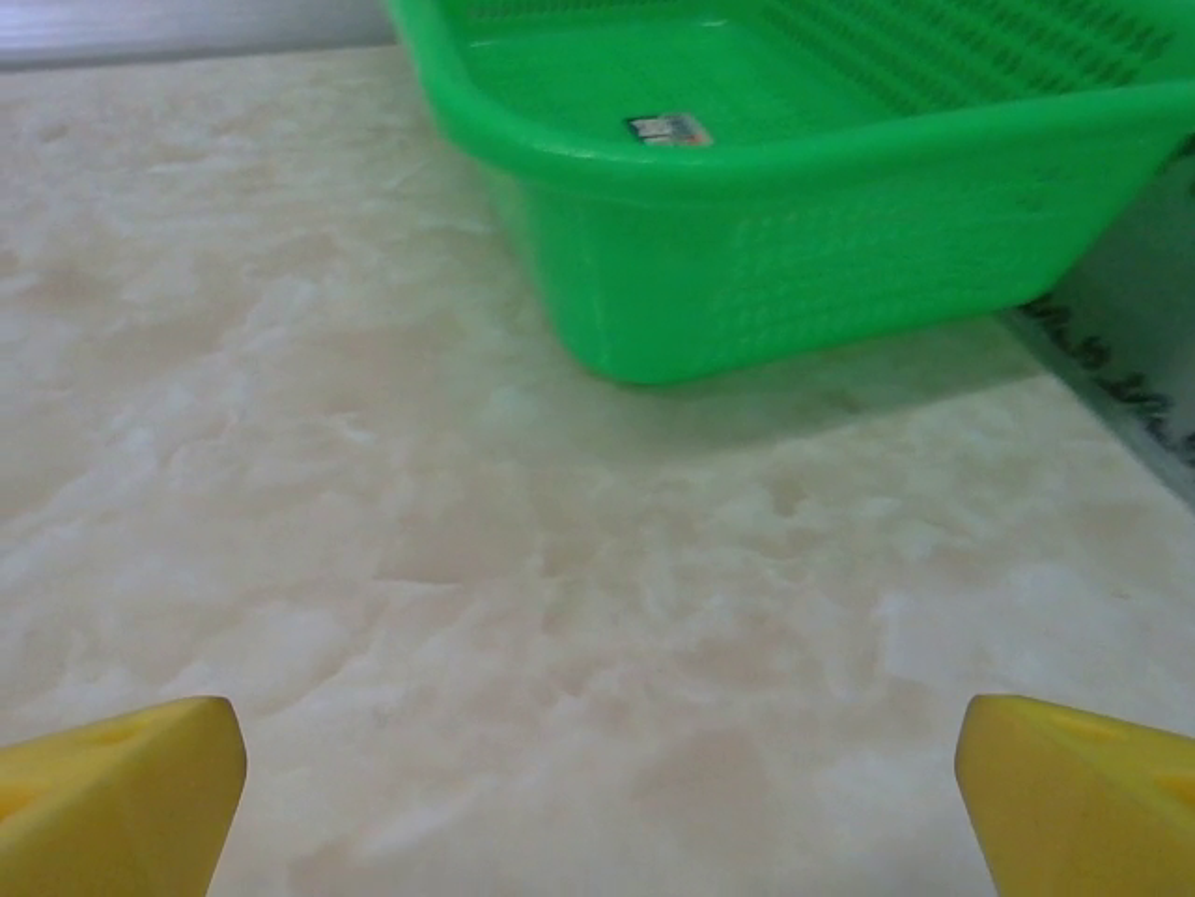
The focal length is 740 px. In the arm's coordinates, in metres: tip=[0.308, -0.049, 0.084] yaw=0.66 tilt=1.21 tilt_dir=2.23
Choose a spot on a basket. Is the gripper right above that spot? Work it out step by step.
Basket: at (736, 182)
Where the gripper would land: (599, 886)
Error right in the image ≈ 0.028 m
Error up in the image ≈ 0.110 m
Image right, in the arm's axes = (cos(yaw), sin(yaw)) = (cos(0.66), sin(0.66)) = (0.790, 0.613)
Image up, in the arm's axes = (-sin(yaw), cos(yaw)) = (-0.613, 0.790)
Move = error right * image right + error up * image up = 0.028 * (0.790, 0.613) + 0.110 * (-0.613, 0.790) = (-0.045, 0.104) m
New position = tip + move = (0.308, -0.049) + (-0.045, 0.104) = (0.263, 0.055) m
Length of the move = sqrt((-0.045)^2 + 0.104^2) = 0.113 m
Lined up (within 0.02 m)? 0.113 >= 0.02, so no
